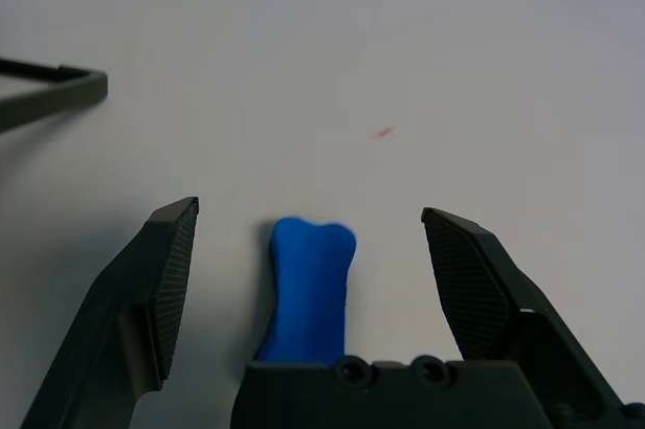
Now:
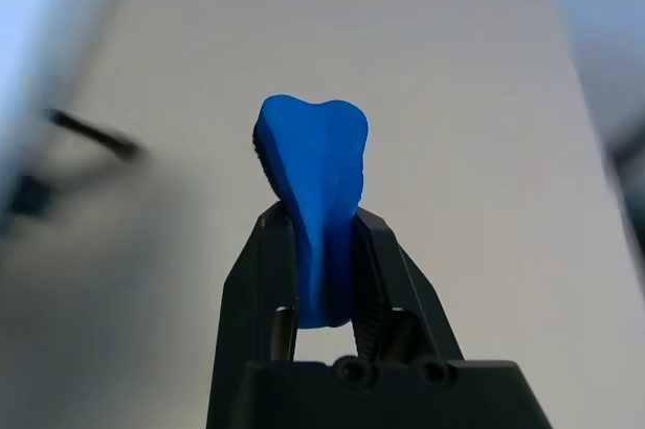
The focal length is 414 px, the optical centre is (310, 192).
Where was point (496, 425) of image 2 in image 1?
on the gripper
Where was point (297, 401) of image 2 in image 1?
on the gripper
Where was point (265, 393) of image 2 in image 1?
on the gripper
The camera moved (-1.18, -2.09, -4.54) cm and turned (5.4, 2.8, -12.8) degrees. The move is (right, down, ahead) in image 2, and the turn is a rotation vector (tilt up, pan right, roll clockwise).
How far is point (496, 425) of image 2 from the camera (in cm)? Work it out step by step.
In image 1: it moves with the camera, so can't triangulate
Depth by eye ≈ 6.0 cm
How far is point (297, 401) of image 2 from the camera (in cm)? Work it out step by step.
In image 1: it moves with the camera, so can't triangulate
Depth by eye ≈ 6.1 cm
